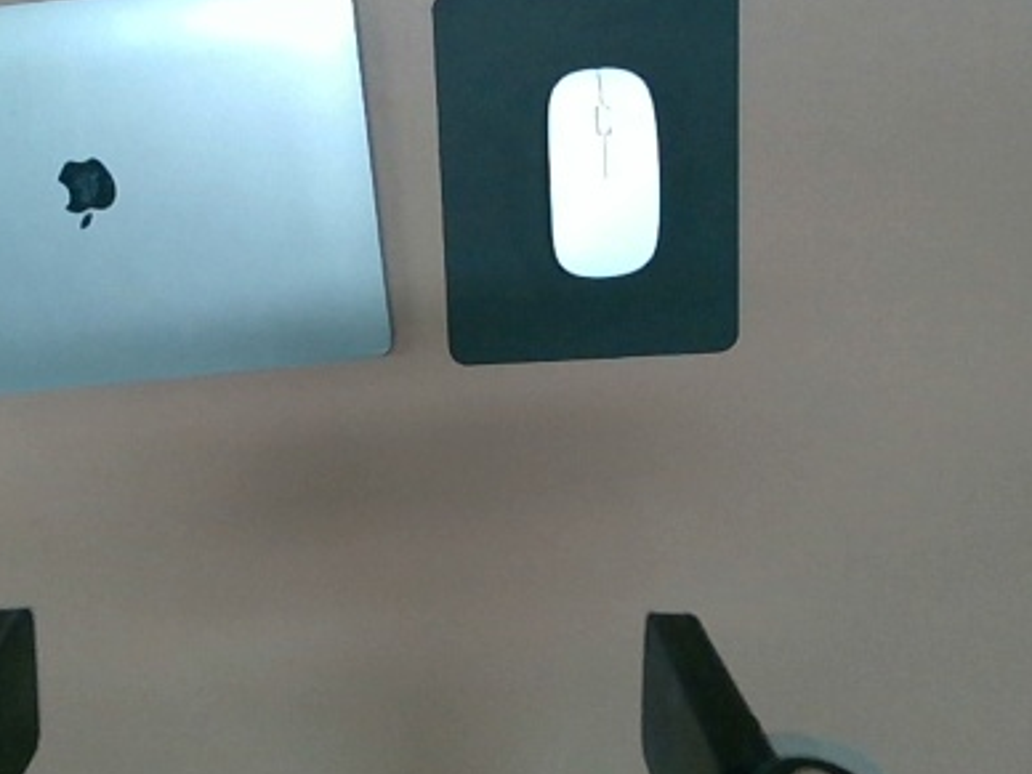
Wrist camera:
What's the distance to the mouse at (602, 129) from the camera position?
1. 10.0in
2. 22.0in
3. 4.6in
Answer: 2
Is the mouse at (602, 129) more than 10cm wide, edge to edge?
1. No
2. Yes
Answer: 1
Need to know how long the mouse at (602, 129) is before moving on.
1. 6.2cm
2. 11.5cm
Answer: 2
